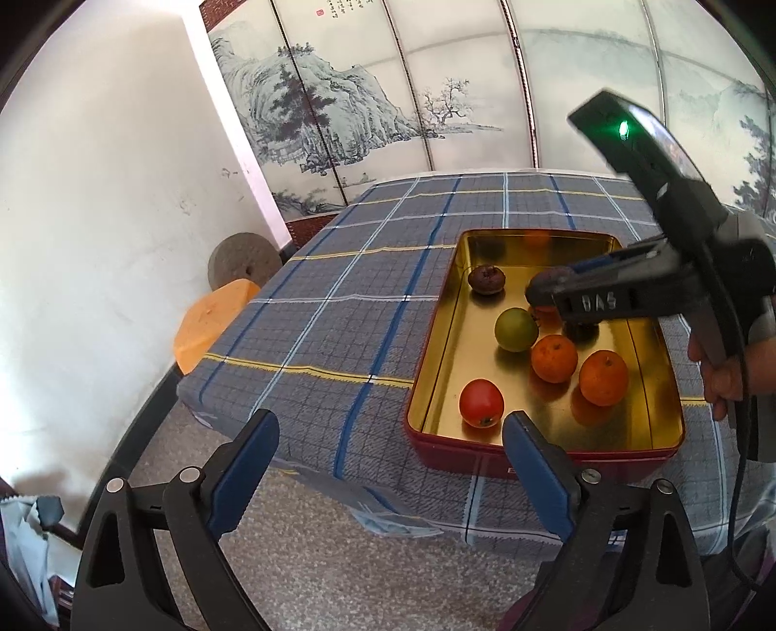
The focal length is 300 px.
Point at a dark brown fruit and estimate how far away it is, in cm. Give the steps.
Position in the image: (486, 279)
Endpoints: (480, 265), (494, 294)
Size in the image = √((494 − 480)² + (294 − 265)²) = 32 px
Real size ≈ 3.2 cm
Distance = focal length × real size ÷ size in the image = 300 × 3.2 ÷ 32 = 30.0 cm
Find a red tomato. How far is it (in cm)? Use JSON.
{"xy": [480, 404], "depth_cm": 18.0}
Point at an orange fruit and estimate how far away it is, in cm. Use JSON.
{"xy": [605, 371], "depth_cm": 16.2}
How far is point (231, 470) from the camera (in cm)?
6.9
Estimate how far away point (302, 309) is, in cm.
36.3
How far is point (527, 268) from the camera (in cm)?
30.6
